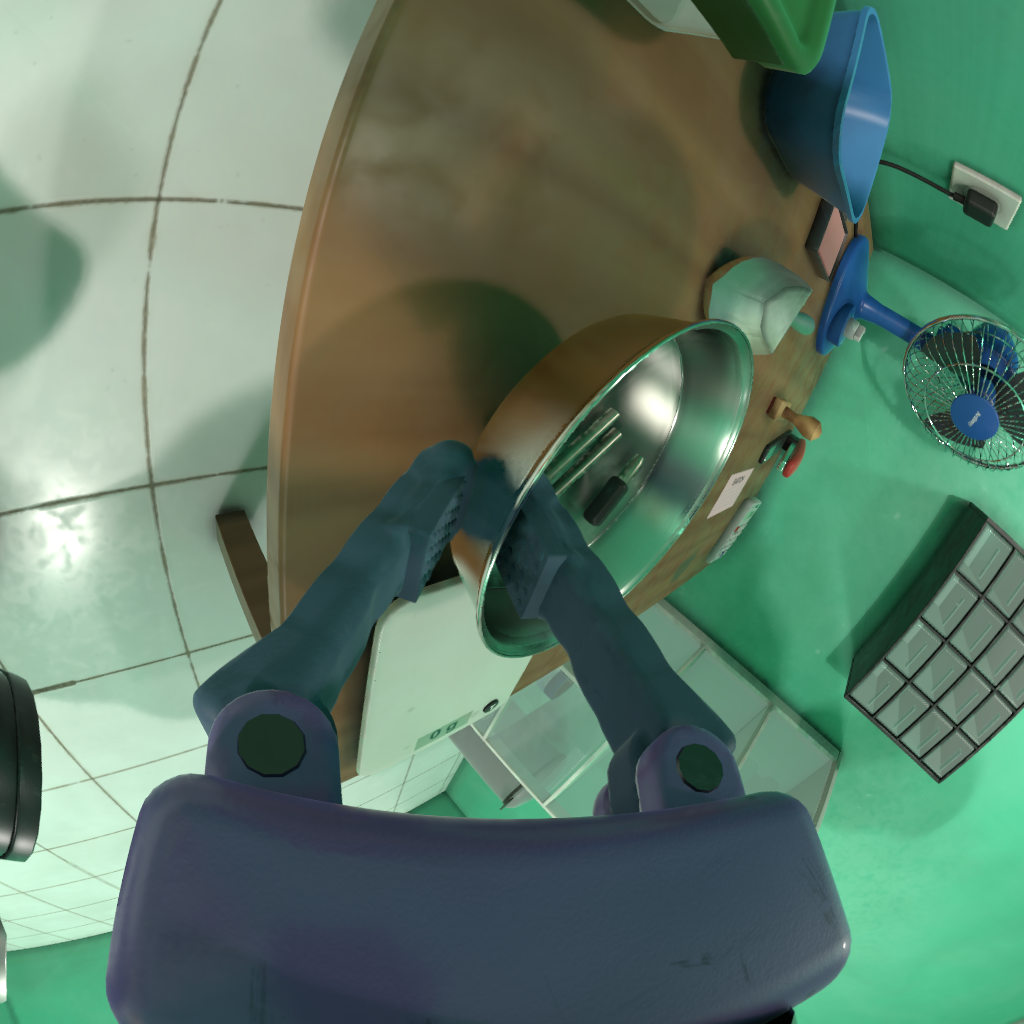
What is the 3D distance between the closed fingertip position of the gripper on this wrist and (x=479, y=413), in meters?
0.073

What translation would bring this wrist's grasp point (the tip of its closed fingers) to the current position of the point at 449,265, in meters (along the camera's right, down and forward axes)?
(-0.011, -0.079, 0.007)

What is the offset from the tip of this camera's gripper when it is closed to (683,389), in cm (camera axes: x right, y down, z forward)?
(8.9, -4.9, 5.9)

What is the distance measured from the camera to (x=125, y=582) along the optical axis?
42.1 cm

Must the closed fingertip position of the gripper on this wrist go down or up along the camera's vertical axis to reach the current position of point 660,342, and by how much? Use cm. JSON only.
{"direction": "up", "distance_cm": 3.5}

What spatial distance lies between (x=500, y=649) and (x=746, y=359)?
144mm

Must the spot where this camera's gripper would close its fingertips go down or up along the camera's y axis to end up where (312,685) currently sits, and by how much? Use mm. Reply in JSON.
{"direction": "down", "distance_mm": 33}

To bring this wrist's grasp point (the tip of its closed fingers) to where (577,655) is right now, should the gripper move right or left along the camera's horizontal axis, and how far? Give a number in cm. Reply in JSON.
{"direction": "right", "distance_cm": 2.5}

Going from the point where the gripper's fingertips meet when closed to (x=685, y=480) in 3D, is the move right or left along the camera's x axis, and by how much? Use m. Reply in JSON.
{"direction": "right", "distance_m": 0.099}

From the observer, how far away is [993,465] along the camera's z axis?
41.3cm

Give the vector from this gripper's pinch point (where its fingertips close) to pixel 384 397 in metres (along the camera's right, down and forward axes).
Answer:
(-0.036, -0.035, 0.024)

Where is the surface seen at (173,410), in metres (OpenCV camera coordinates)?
(-0.349, -0.105, 0.373)

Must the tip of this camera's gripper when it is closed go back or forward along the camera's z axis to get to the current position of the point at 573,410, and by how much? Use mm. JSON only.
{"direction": "back", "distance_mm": 29}

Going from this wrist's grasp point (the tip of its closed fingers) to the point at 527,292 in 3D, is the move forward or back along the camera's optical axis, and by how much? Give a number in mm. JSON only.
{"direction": "forward", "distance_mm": 37}

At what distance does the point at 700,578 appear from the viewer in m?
0.970

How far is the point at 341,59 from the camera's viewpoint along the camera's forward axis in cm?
25.5

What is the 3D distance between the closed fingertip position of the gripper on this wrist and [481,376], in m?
0.071

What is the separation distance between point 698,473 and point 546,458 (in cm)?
14.1

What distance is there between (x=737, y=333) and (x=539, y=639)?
14.4cm

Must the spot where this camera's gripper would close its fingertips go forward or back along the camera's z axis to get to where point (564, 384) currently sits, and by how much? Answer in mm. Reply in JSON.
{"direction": "back", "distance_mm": 22}
